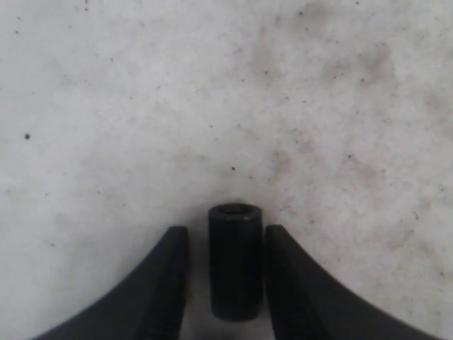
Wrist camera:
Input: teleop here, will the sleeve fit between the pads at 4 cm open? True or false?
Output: True.
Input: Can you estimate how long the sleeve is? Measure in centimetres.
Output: 3.7 cm.
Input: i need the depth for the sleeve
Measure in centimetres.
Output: 10.9 cm.
